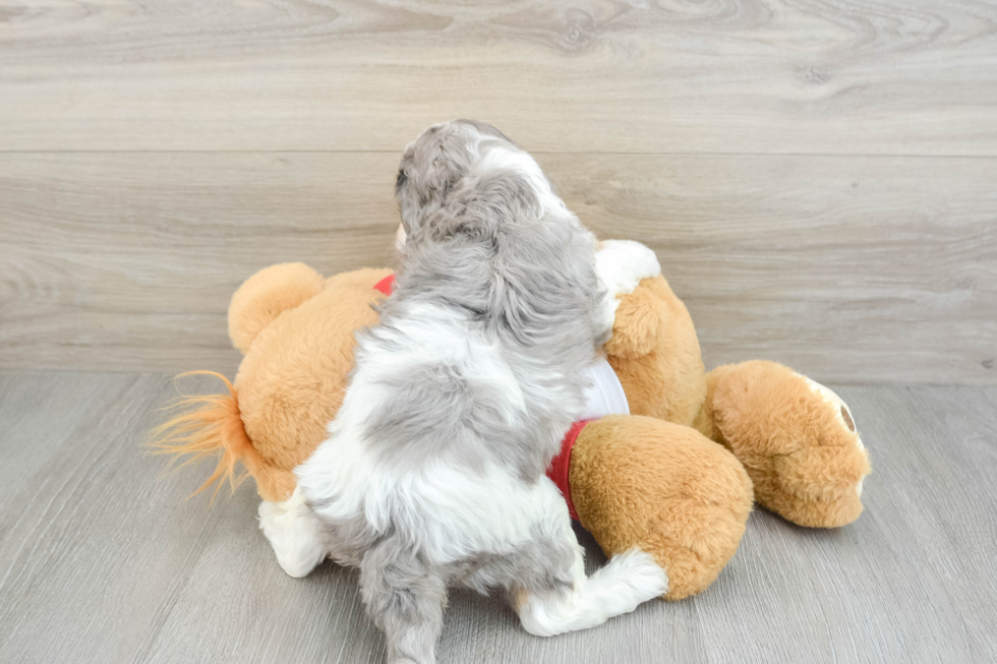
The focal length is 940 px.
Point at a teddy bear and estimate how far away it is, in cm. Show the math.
Location: (600, 464)
Endpoints: (178, 403), (865, 469)
Size in pixels = sqrt((865 - 178)**2 + (469 - 403)**2) = 690 px
Physical size ~ 43.0 cm
Distance from the camera = focal length * physical size / size in pixels = 940 * 43.0 / 690 = 58.6 cm
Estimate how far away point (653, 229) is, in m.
0.707
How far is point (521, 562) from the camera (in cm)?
50.6
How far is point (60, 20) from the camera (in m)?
0.665
